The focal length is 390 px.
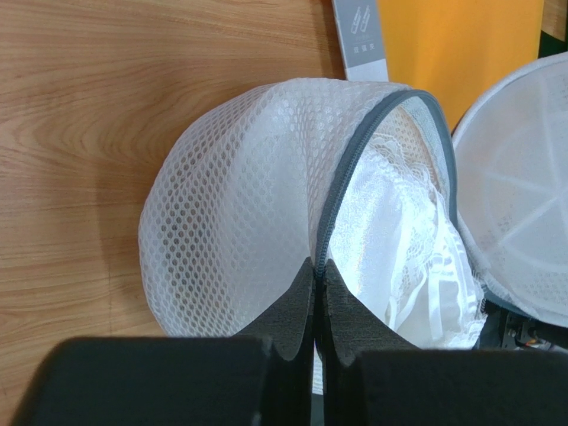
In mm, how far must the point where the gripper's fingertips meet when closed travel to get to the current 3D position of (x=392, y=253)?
51

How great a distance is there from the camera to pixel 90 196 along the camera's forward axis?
203 millimetres

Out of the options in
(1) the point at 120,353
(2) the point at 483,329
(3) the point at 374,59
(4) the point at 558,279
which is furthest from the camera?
(2) the point at 483,329

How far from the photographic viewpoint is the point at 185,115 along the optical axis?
218 mm

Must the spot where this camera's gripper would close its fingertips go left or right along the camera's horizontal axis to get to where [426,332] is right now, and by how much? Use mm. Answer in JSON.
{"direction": "right", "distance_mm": 62}

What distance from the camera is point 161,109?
0.691ft

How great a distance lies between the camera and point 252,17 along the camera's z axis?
22.5cm

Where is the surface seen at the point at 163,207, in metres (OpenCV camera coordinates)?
(-0.051, -0.002, 0.169)

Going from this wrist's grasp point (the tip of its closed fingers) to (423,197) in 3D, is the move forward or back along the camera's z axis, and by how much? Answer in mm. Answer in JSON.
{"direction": "forward", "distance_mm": 36}

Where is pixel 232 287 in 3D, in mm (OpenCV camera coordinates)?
(-20, 30, 157)

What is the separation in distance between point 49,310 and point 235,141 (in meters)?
0.137

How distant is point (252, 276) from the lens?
5.97 inches

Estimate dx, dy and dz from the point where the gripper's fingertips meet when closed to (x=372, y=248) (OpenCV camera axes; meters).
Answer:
(0.027, -0.004, 0.027)

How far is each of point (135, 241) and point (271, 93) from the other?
121mm

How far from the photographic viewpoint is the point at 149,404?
31 millimetres

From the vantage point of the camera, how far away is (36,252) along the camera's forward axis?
196mm

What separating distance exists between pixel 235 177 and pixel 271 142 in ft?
0.065

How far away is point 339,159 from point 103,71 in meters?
0.137

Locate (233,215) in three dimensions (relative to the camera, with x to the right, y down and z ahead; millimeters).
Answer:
(-19, 1, 151)

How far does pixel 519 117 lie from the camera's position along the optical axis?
0.216 m

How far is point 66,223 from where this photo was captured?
0.656 ft

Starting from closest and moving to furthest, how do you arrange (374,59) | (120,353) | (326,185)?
(120,353) → (326,185) → (374,59)

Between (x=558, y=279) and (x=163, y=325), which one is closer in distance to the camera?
(x=163, y=325)

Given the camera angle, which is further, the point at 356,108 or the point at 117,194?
the point at 117,194

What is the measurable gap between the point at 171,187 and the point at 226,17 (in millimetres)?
112

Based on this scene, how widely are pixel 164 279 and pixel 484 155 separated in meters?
0.195

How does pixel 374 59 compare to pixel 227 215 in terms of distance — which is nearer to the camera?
pixel 227 215
